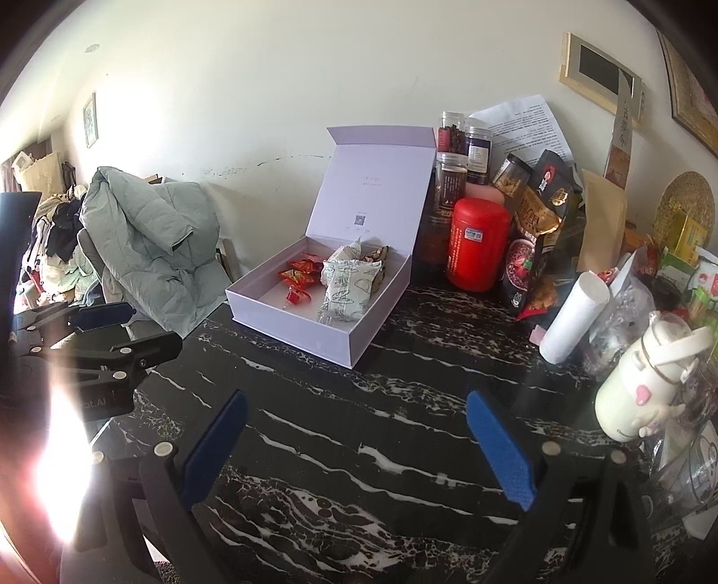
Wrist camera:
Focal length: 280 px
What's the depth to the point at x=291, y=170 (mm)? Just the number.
708
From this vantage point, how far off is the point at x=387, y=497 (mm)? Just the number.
215
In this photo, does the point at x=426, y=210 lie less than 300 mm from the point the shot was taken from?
no
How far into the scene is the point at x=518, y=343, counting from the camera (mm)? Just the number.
365
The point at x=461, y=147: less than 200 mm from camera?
no
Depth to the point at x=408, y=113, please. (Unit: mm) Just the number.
508
